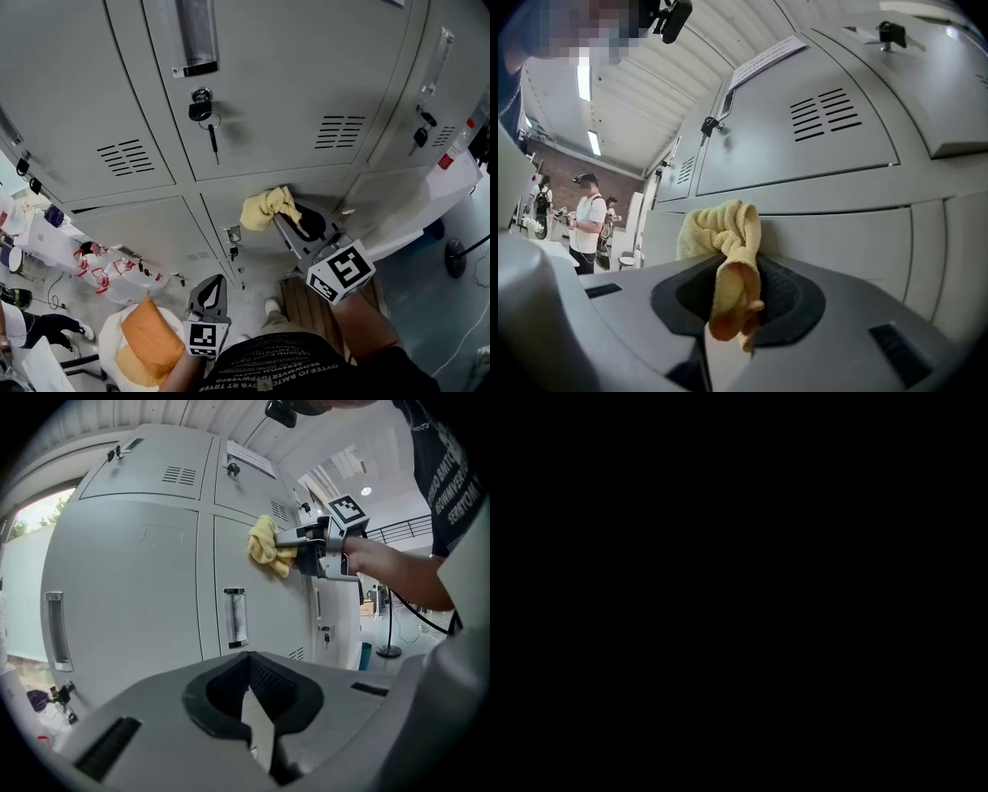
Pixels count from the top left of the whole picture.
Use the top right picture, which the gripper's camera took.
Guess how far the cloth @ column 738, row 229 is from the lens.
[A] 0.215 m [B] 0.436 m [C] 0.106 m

C

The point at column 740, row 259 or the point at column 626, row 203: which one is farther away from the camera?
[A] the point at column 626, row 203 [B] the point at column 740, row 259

A

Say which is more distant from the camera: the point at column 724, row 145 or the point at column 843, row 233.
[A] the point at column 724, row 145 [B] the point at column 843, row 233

A

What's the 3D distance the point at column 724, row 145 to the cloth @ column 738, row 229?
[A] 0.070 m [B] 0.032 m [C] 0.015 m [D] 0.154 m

D

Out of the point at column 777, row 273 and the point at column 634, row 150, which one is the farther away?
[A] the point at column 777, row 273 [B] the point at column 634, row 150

B

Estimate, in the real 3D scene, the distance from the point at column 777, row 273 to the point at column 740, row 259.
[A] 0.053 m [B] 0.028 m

B

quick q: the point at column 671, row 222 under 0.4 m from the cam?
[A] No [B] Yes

B

